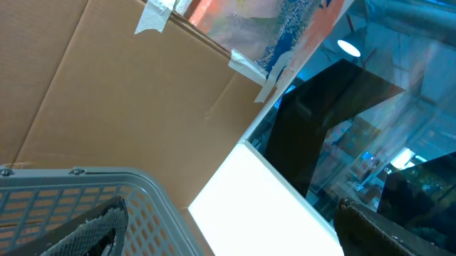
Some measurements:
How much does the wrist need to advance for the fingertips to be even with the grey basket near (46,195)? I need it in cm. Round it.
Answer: 23 centimetres
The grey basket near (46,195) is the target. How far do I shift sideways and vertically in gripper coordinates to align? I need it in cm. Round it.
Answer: Left 31 centimetres, then down 20 centimetres
